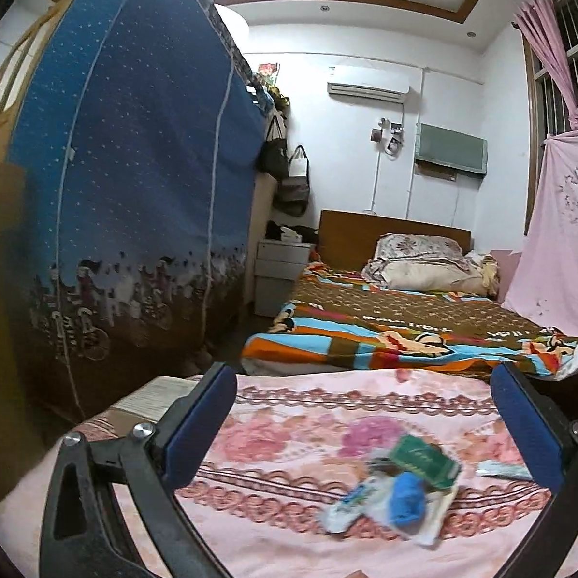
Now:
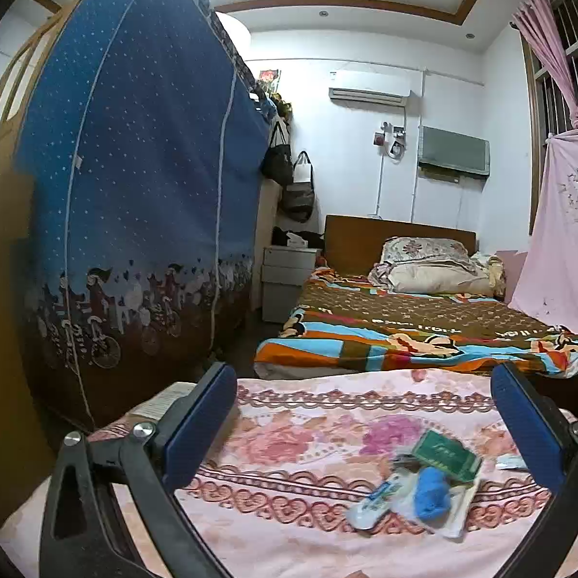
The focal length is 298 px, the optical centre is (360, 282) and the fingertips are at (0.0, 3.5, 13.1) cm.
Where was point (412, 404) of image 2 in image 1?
[394, 405]
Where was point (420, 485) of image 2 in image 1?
[396, 490]
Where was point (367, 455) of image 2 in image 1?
[344, 457]
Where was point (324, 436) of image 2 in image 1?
[303, 435]
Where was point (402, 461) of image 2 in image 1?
[379, 465]
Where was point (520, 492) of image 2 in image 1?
[501, 500]
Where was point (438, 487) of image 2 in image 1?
[414, 493]
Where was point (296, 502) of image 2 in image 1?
[270, 501]
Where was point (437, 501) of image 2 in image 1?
[412, 508]
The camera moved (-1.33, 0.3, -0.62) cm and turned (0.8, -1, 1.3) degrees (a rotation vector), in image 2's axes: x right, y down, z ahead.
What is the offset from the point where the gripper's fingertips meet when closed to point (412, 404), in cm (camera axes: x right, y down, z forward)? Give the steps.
Same point in image 1: (394, 405)
Lens distortion: too large to triangulate
Estimated depth ≈ 34.2 cm
Right of the camera ≈ 6.4 cm
Down from the camera ≈ 15.1 cm
From the fingertips = (right, down, depth) - fingertips = (6.4, 15.1, 34.2) - (0.0, 3.5, 13.1) = (6.4, 11.6, 21.1) cm
Between the fingers? no
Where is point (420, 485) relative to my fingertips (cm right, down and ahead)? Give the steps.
Same point in image 1: (396, 490)
Lens distortion: too large to triangulate
Estimated depth ≈ 19.0 cm
Right of the camera ≈ 4.7 cm
Down from the camera ≈ 16.0 cm
From the fingertips = (right, down, depth) - fingertips = (4.7, 16.0, 19.0) - (0.0, 3.5, 13.1) = (4.7, 12.5, 5.9) cm
Between the fingers? no
